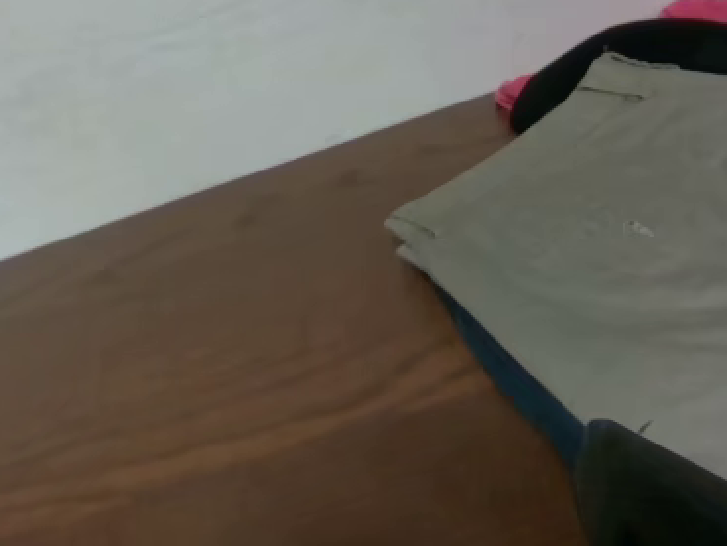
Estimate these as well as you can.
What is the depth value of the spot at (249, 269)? 0.461 m
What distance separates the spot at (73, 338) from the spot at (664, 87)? 0.445 m
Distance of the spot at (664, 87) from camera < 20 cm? No
